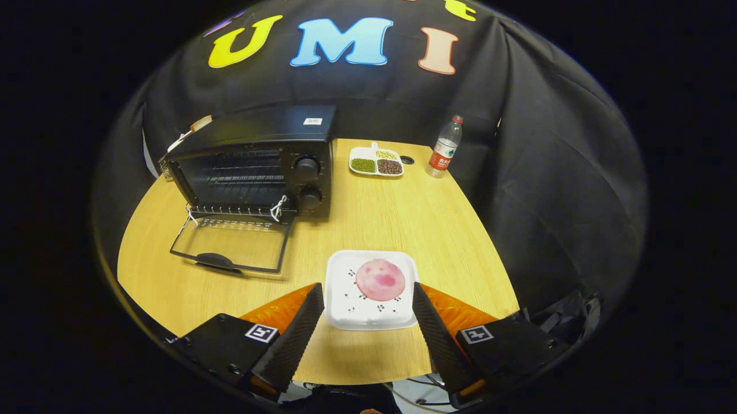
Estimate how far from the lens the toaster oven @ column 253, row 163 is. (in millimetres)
Roughly 418 mm.
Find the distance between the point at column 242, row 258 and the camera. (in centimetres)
Its depth is about 27.6 cm.
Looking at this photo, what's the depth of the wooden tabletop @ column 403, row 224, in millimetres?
Looks like 390 mm.
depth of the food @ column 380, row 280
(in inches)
Somewhere near 10.9 in.
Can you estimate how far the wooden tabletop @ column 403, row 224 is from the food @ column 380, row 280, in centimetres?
About 15.6 cm apart.
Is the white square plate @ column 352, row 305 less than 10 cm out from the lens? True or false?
False.
